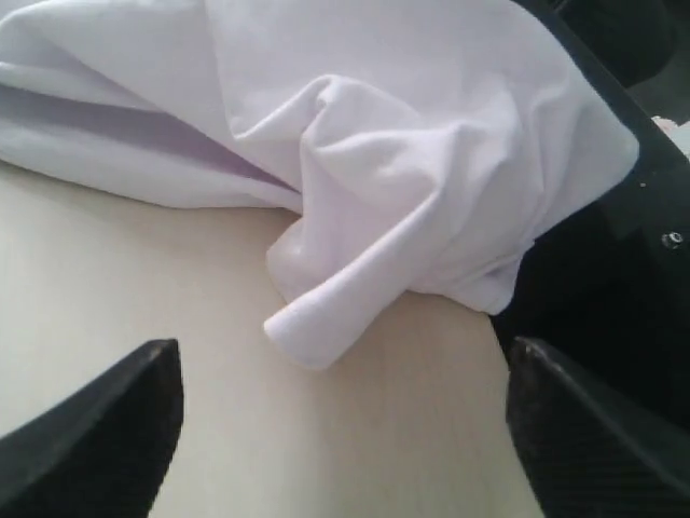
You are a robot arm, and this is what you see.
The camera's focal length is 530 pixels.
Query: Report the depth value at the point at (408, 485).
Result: 21.5 centimetres.
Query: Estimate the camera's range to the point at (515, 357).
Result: 11.5 centimetres.
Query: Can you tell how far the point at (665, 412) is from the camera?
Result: 24.1 centimetres.
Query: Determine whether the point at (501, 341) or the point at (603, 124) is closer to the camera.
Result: The point at (603, 124).
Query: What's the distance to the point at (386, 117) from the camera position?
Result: 19.6 centimetres.
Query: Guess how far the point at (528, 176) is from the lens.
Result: 20.4 centimetres.
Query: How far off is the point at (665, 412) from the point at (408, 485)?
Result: 12.4 centimetres.
